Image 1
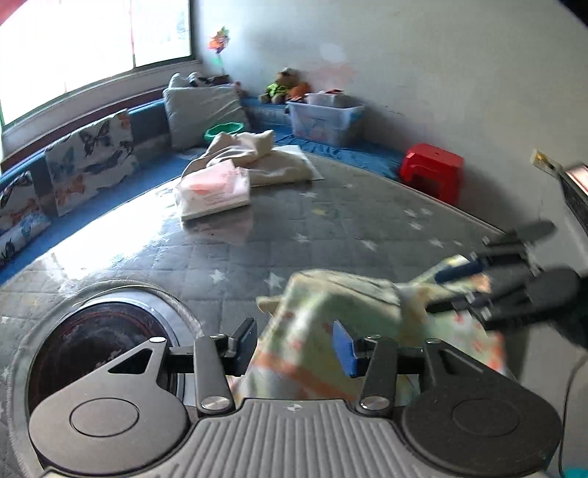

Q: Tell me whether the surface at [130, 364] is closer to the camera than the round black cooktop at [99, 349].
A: Yes
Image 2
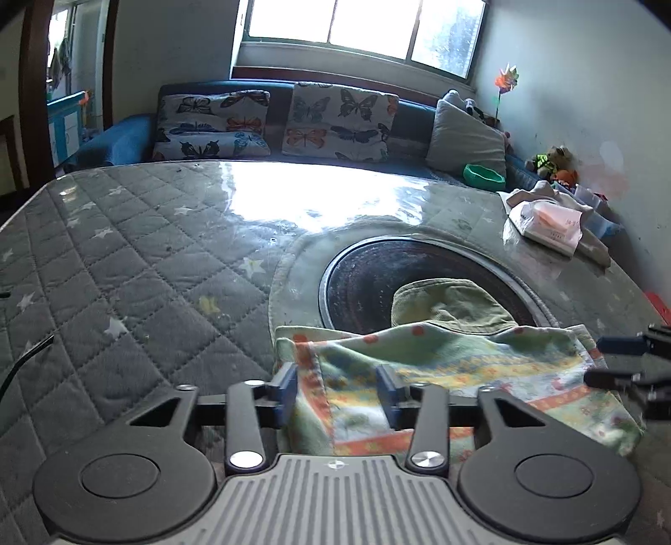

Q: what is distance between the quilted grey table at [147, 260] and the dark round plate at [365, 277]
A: 0.211 m
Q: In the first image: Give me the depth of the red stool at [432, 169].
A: 1.169 m
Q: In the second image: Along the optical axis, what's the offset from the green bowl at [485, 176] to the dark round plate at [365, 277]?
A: -1.385 m
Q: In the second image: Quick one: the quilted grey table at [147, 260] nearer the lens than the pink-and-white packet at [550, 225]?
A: Yes
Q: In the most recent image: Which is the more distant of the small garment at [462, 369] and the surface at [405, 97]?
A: The surface at [405, 97]
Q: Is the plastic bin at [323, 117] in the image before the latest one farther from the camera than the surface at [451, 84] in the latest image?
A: No
